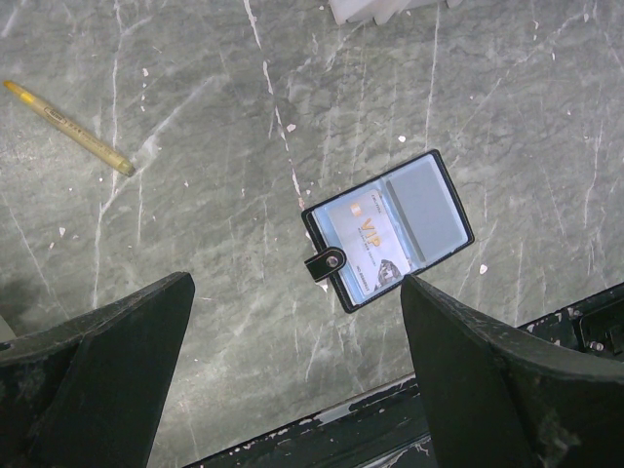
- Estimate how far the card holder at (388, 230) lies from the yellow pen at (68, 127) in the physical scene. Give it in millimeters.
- 279 mm
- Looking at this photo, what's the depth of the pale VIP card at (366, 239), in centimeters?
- 35 cm
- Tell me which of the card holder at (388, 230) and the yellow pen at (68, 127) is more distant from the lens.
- the card holder
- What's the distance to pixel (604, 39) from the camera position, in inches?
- 18 in
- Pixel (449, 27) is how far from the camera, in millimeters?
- 398 mm
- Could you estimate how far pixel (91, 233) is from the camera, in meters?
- 0.30 m
